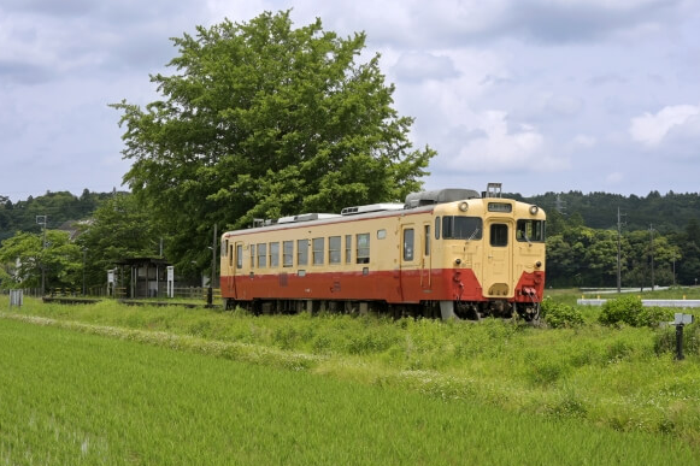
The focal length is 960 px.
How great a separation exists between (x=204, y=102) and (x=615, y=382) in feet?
113

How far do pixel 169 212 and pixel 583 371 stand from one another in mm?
35109

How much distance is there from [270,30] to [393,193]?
11.7m

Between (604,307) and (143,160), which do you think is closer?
(604,307)

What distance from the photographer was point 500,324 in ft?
64.1

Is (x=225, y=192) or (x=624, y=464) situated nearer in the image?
(x=624, y=464)

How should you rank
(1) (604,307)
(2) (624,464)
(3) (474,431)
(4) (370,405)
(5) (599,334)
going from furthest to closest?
(1) (604,307) > (5) (599,334) > (4) (370,405) > (3) (474,431) > (2) (624,464)

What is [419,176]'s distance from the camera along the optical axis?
44951mm

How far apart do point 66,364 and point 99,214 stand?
198 feet

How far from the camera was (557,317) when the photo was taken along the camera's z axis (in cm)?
2267

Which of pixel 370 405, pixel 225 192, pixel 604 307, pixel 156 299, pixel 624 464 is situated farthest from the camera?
pixel 156 299

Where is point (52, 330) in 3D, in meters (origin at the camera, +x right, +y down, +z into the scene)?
(-9.18, 3.01, 29.84)

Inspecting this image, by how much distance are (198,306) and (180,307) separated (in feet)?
12.7

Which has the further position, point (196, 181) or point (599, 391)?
point (196, 181)

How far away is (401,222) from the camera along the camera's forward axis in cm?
2425

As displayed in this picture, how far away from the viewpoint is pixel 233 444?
29.4 ft

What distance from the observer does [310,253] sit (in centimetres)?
2894

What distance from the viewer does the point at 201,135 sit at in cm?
4508

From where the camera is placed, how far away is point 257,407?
1143 cm

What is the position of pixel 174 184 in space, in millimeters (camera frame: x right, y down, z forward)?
(-8321, -2281, 45639)

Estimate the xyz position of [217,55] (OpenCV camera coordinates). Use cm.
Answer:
(-646, -864, 4698)

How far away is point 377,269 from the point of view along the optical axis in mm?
25235

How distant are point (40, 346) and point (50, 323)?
41.3 ft
